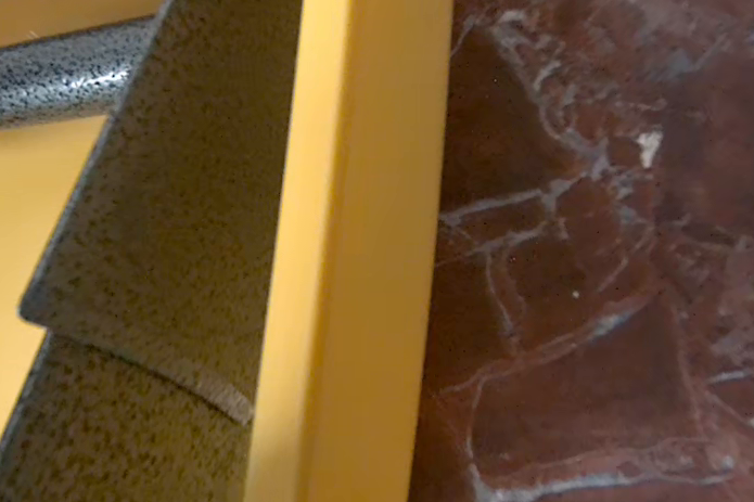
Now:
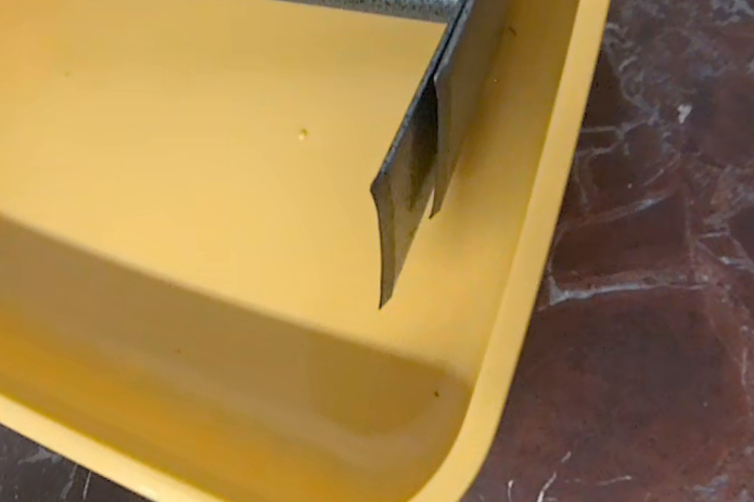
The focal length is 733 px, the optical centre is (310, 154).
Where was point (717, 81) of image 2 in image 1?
[700, 79]
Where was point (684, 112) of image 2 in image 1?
[649, 146]
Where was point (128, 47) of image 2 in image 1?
out of view
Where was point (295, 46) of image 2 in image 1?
hidden
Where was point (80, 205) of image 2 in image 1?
out of view
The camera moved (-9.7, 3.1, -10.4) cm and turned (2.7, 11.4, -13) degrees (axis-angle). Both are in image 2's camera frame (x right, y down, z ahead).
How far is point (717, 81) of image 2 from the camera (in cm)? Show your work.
In image 1: (700, 79)
Lens distortion: small
Corrected for the turn = (700, 79) rotated by (-2.7, -11.4, 13) degrees = (532, 185)
Parallax in x = 532 − 717 = -185 px
Pixels from centre = 532 − 310 = 222 px
Depth = (focal length × move right − pixels from centre × move ahead) ÷ parallax = (733 × (-9.7) − 222 × (-10.4)) ÷ (-185) = (-7110.1 − (-2308.8)) ÷ (-185) = -4801.3 ÷ (-185) = 26.0 cm
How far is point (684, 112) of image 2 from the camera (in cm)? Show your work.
In image 1: (649, 146)
Lens distortion: small
Corrected for the turn = (649, 146) rotated by (-2.7, -11.4, 13) degrees = (477, 236)
Parallax in x = 477 − 684 = -207 px
Pixels from centre = 477 − 310 = 167 px
Depth = (focal length × move right − pixels from centre × move ahead) ÷ parallax = (733 × (-9.7) − 167 × (-10.4)) ÷ (-207) = (-7110.1 − (-1736.8)) ÷ (-207) = -5373.3 ÷ (-207) = 26.0 cm
